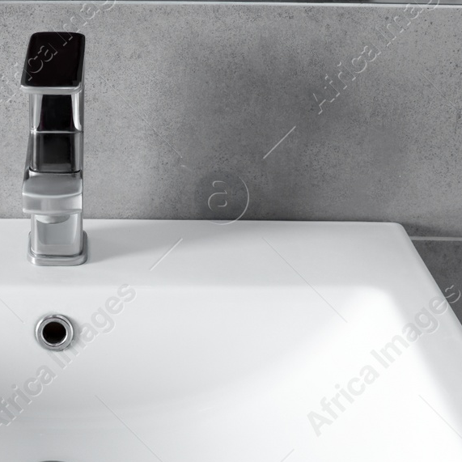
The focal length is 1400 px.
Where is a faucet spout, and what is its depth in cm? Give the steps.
Position in the image: (53, 150)
Opposite edges: (53, 33), (57, 266)
Apparent span = √((57 - 53)² + (266 - 33)²) = 233 px
Actual span ≈ 17.6 cm
Depth = focal length · actual span / apparent span = 1400 · 17.6 / 233 = 105.8 cm
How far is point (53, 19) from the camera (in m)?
1.132
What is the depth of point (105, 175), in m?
1.205
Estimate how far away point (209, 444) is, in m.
1.123
